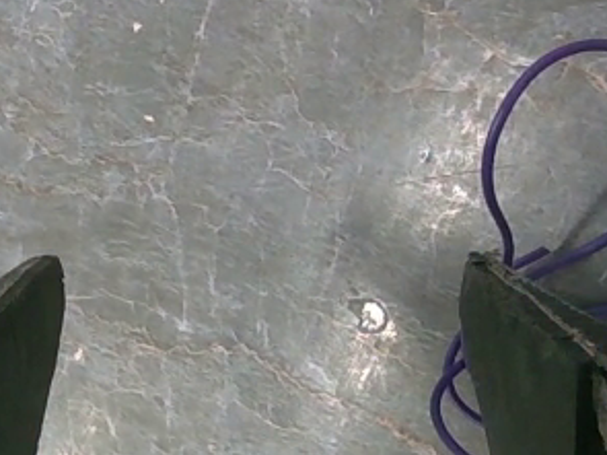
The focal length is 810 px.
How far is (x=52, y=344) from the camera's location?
0.144m

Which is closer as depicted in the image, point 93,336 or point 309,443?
point 309,443

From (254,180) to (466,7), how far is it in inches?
2.60

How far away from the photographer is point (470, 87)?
172 mm

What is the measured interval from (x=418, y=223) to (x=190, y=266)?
0.216 feet

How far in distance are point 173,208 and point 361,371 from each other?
67 millimetres

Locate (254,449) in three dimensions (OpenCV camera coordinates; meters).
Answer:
(-0.013, 0.056, 0.205)

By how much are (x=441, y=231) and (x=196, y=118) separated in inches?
2.87

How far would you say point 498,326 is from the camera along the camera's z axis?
130mm

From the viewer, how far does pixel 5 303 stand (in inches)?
4.71

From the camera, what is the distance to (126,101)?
222mm

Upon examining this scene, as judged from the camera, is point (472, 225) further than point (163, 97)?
No

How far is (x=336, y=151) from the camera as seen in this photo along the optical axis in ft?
0.621

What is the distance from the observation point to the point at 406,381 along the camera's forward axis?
183 millimetres

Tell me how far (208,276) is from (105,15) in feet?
0.267

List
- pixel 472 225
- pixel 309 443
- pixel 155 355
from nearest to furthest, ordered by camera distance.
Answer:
pixel 472 225, pixel 309 443, pixel 155 355

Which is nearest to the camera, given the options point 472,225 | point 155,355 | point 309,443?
point 472,225

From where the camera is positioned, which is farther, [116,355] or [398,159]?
[116,355]

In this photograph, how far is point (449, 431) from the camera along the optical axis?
0.584 ft

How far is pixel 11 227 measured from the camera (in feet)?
0.819

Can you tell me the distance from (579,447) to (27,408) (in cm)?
8.4

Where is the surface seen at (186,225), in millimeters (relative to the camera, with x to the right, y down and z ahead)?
(-31, -1, 213)

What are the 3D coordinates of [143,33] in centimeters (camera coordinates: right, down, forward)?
(-4.4, -5.4, 21.8)
